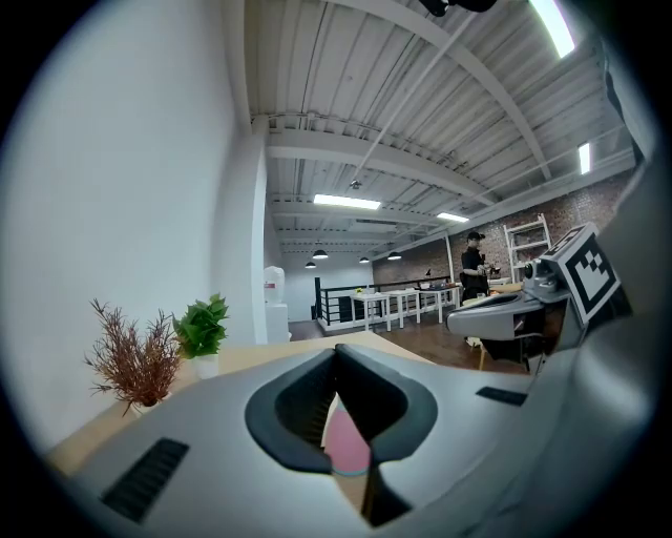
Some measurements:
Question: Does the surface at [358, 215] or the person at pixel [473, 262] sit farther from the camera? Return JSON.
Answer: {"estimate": "surface at [358, 215]"}

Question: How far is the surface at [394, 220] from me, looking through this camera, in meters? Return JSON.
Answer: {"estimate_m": 3.949}

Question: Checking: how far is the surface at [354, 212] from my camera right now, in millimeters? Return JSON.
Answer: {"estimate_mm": 3615}

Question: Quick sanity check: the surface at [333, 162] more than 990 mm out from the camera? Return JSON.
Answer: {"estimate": true}

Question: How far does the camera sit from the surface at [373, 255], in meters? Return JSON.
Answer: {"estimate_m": 4.994}

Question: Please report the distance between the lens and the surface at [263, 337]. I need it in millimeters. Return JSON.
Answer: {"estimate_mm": 1328}

